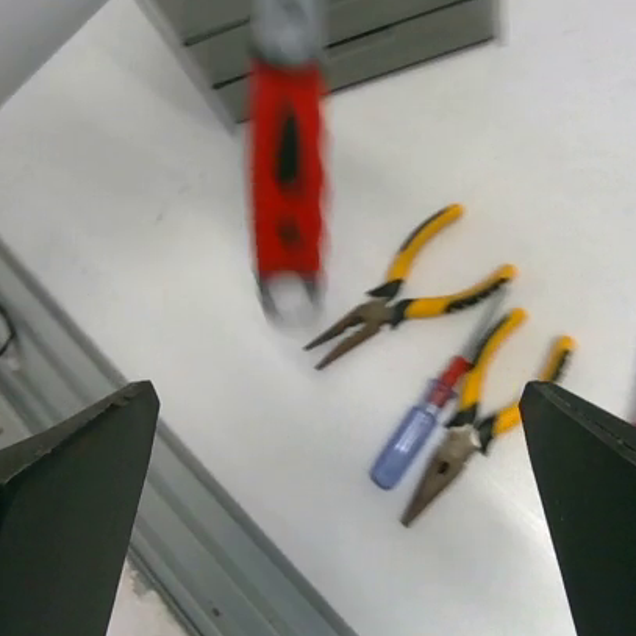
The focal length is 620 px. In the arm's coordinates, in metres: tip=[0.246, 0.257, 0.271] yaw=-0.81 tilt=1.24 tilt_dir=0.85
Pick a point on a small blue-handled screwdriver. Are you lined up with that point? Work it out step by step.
Small blue-handled screwdriver: at (411, 435)
Going straight down, the gripper lands at: (454, 492)
Gap right in the picture ≈ -0.024 m
Gap up in the picture ≈ 0.037 m
Picture right, in the arm's axes = (cos(yaw), sin(yaw)) = (cos(-0.81), sin(-0.81)) = (0.689, -0.724)
Picture up, in the arm's axes = (-sin(yaw), cos(yaw)) = (0.724, 0.689)
Move = gap right × picture right + gap up × picture up = -0.024 × (0.689, -0.724) + 0.037 × (0.724, 0.689) = (0.010, 0.043) m
New position = tip + move = (0.246, 0.257) + (0.010, 0.043) = (0.256, 0.300) m
Distance to move = √(0.010² + 0.043²) = 0.044 m
Lined up (within 0.02 m)? 0.044 ≥ 0.02, so no
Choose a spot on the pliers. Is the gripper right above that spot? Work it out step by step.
Pliers: at (377, 311)
Going straight down, the gripper lands at: (454, 492)
Gap right in the picture ≈ -0.045 m
Gap up in the picture ≈ 0.127 m
Picture right, in the arm's axes = (cos(yaw), sin(yaw)) = (cos(-0.81), sin(-0.81)) = (0.689, -0.724)
Picture up, in the arm's axes = (-sin(yaw), cos(yaw)) = (0.724, 0.689)
Move = gap right × picture right + gap up × picture up = -0.045 × (0.689, -0.724) + 0.127 × (0.724, 0.689) = (0.061, 0.120) m
New position = tip + move = (0.246, 0.257) + (0.061, 0.120) = (0.307, 0.377) m
Distance to move = √(0.061² + 0.120²) = 0.135 m
Lined up (within 0.02 m)? 0.135 ≥ 0.02, so no
